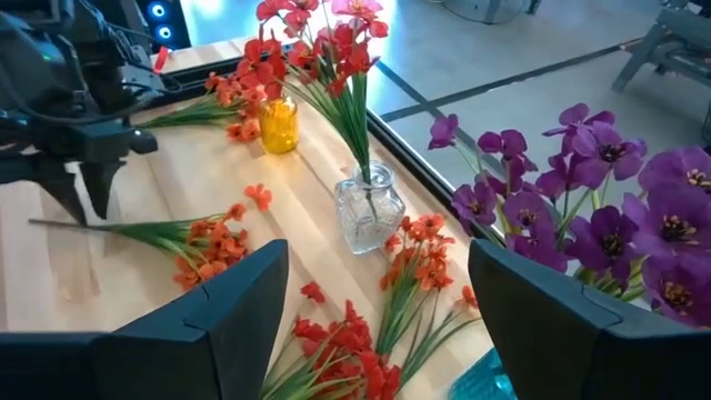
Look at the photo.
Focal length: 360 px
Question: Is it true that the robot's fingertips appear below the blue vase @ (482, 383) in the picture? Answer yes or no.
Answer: No.

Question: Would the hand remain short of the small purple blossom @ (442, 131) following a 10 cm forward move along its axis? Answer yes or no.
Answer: yes

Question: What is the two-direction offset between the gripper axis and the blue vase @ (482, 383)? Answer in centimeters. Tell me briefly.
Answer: Go 9.8 cm right and 19.9 cm down.

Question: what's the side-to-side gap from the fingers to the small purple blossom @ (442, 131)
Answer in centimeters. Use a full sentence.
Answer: Compared with the fingertips, the small purple blossom @ (442, 131) sits off to the side by 5.4 cm right.

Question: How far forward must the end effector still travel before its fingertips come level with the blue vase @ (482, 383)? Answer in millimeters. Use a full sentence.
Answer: The gripper's remaining advance to be level with the blue vase @ (482, 383) is 132 mm.

